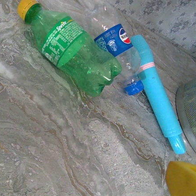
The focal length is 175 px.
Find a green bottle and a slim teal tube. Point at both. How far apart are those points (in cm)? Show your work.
Green bottle: at (73, 49), depth ≈ 21.2 cm
Slim teal tube: at (155, 88), depth ≈ 32.0 cm
Offset in the image plane ≈ 15.5 cm
Depth offset = 32.0 − 21.2 = 10.8 cm
Total distance = √(offset in the image plane² + depth offset²) = √(15.5² + 10.8²) = 18.9 cm
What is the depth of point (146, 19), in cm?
47.7
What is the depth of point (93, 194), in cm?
21.6
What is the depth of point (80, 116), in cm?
24.7
